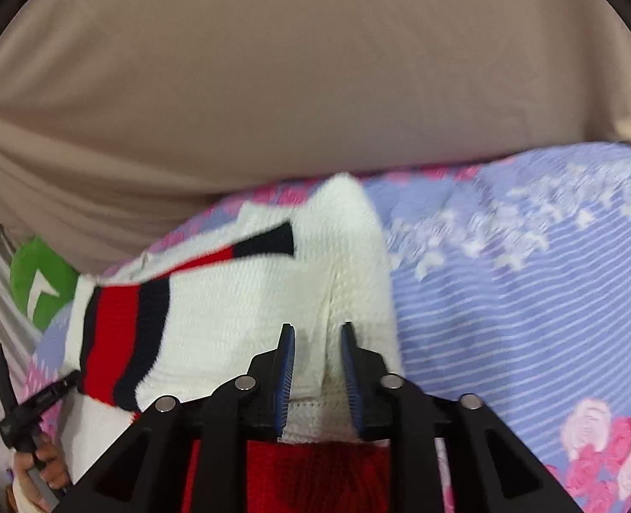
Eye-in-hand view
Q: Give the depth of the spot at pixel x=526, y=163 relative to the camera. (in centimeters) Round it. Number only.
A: 17
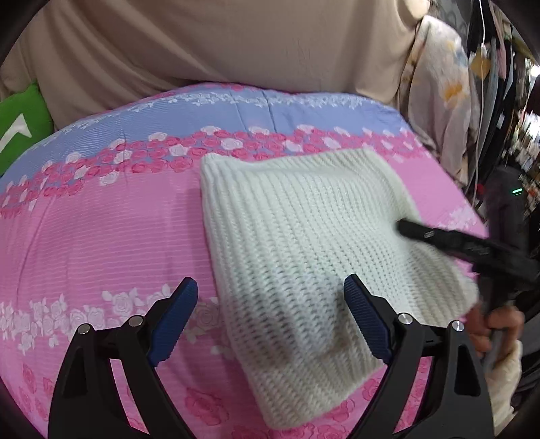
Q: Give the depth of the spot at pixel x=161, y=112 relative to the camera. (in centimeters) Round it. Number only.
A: 36
